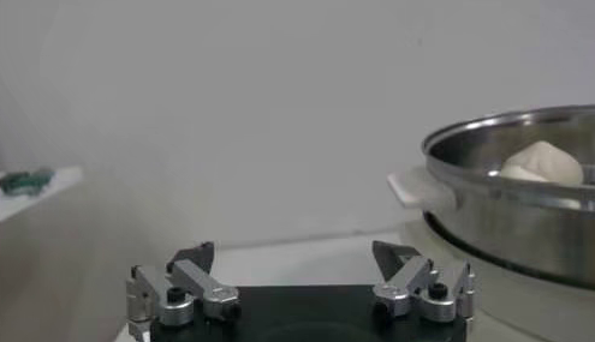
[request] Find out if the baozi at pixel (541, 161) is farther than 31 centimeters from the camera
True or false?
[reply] true
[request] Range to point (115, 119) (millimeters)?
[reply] 685 millimeters.
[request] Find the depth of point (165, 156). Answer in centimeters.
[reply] Looks like 70.2 centimeters.
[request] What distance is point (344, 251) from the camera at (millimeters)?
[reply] I'd estimate 673 millimeters.
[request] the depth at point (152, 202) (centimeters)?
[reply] Its depth is about 72.6 centimeters.
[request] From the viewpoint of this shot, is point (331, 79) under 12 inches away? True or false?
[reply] false
